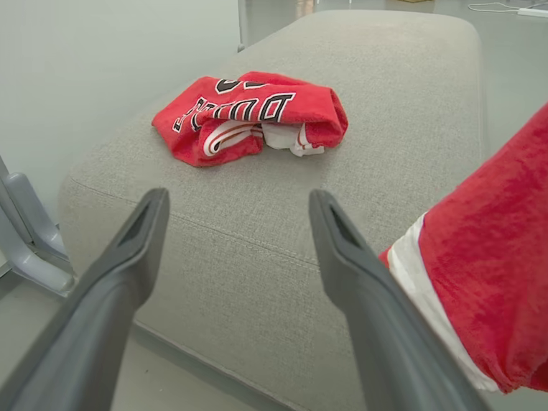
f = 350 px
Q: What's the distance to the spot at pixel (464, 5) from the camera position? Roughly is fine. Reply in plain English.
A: 264 centimetres from the camera.
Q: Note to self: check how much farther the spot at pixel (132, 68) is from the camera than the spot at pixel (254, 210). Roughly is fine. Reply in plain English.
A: I'd say 45 centimetres.
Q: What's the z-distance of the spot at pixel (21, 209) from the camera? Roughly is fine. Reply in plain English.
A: The spot at pixel (21, 209) sits about 63 centimetres away.
